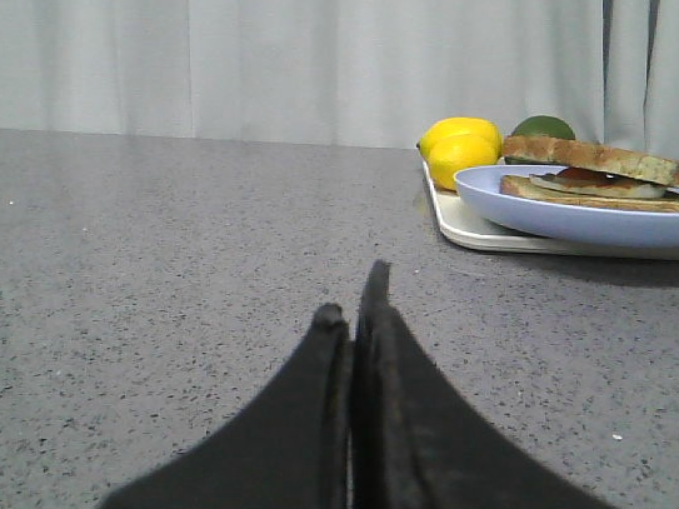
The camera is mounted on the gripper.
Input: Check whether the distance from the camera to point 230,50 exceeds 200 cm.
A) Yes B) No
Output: B
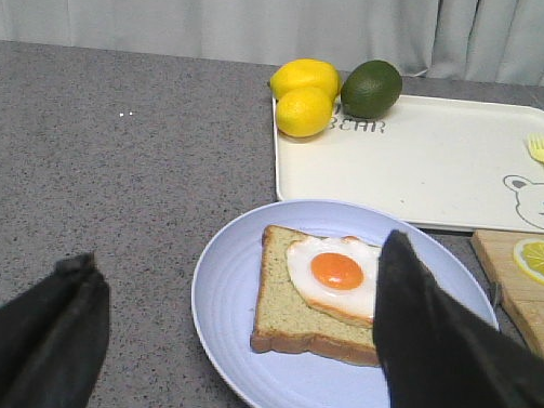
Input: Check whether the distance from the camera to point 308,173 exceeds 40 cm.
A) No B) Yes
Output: B
